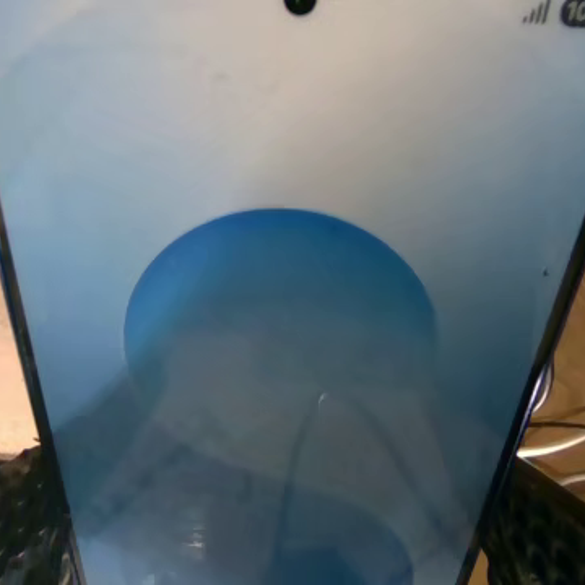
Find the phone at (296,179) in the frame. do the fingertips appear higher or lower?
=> lower
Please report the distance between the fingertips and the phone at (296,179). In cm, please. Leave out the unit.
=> 5.7
